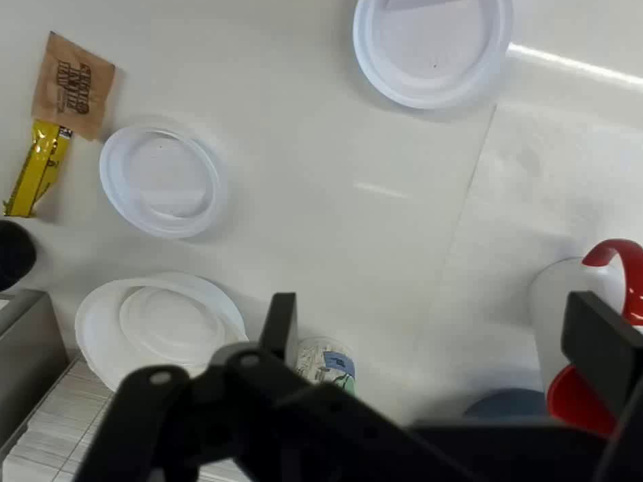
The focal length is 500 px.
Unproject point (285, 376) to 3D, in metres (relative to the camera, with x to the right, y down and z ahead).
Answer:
(-0.008, 0.030, 0.109)

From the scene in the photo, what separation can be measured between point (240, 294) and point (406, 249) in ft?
0.509

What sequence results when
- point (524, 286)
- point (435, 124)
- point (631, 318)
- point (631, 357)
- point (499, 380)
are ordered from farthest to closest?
point (499, 380) > point (524, 286) > point (435, 124) > point (631, 318) > point (631, 357)

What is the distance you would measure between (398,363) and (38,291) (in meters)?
0.347

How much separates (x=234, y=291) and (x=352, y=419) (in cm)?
37.0

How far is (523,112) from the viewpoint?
1.073 feet

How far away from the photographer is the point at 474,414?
470 millimetres

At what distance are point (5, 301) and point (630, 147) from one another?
540 mm

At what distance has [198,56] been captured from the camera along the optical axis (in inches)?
13.62

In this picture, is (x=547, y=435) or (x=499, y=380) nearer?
(x=547, y=435)

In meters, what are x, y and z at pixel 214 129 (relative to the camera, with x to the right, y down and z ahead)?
(-0.078, -0.082, 0.372)

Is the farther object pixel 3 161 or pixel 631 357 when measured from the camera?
pixel 3 161

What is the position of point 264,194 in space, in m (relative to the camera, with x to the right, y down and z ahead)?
(-0.044, -0.036, 0.392)

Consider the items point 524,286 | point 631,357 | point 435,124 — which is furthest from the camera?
point 524,286

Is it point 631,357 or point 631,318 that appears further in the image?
point 631,318

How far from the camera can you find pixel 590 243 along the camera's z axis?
0.367 metres

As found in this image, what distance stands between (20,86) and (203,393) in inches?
14.34

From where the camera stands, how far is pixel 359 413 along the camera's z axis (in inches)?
3.51

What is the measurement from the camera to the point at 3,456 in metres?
0.438

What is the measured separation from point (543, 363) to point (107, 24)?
1.229 ft

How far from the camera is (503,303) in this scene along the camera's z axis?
0.408 metres

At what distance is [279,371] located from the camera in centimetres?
11.1

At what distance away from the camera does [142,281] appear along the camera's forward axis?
40.0 centimetres
